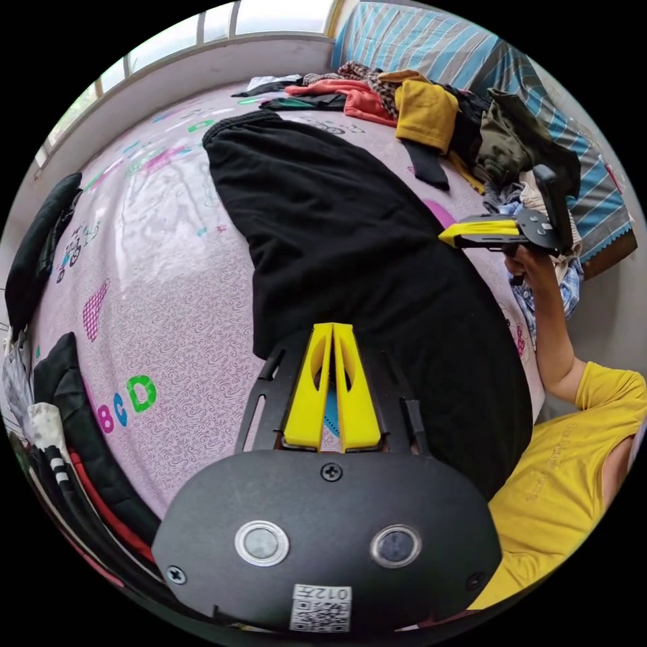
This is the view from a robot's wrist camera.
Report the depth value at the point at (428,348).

The point at (428,348) is at a depth of 7.1 inches.

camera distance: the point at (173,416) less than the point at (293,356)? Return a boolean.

False

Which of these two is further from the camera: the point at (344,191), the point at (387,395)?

In this photo, of the point at (344,191) and the point at (387,395), the more distant one is the point at (344,191).

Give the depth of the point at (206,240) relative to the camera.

From where the picture was taken, the point at (206,240) is about 7.1 inches away.

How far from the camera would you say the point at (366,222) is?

The z-distance from the camera to the point at (366,222) is 7.6 inches.

